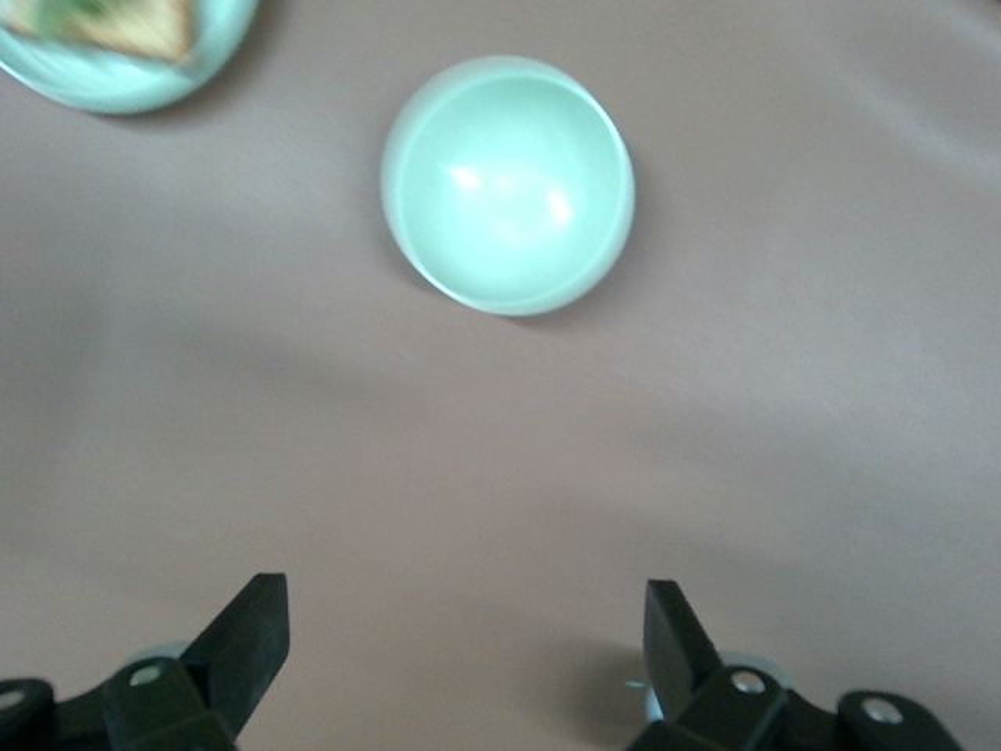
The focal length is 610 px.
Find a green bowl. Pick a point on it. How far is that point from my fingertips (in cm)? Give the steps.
Where the fingertips would meet: at (467, 611), depth ~ 16.4 cm
Green bowl: at (509, 185), depth ~ 37.9 cm
Forward = object depth - fingertip depth = 37.9 - 16.4 = 21.5 cm
Right of the fingertips ~ 1.3 cm
Down from the fingertips ~ -18.5 cm
Total distance = sqrt(forward**2 + right**2 + down**2) = sqrt(21.5**2 + 1.3**2 + (-18.5)**2) = 28.4 cm
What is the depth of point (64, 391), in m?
0.421
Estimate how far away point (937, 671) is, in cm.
42.4
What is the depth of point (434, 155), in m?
0.361
